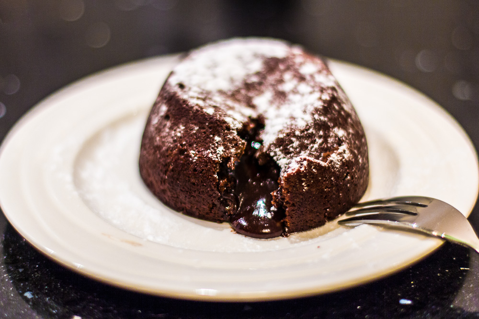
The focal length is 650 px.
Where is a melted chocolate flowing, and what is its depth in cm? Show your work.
Position in the image: (255, 197)
Edges: (248, 138), (259, 237)
Apparent span = √((259 − 248)² + (237 − 138)²) = 100 px
Real span ≈ 3.4 cm
Distance from the camera = focal length × real span ÷ apparent span = 650 × 3.4 ÷ 100 = 22.1 cm
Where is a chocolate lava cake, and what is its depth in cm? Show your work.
Position in the image: (254, 139)
Edges: (149, 116), (367, 164)
Apparent span = √((367 − 149)² + (164 − 116)²) = 223 px
Real span ≈ 7.8 cm
Distance from the camera = focal length × real span ÷ apparent span = 650 × 7.8 ÷ 223 = 22.7 cm
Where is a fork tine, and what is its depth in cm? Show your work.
Position in the image: (378, 219)
Edges: (337, 221), (410, 218)
Apparent span = √((410 − 337)² + (221 − 218)²) = 73 px
Real span ≈ 2.3 cm
Distance from the camera = focal length × real span ÷ apparent span = 650 × 2.3 ÷ 73 = 20.5 cm
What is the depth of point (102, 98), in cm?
28.8
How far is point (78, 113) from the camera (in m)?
0.276
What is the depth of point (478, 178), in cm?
22.1
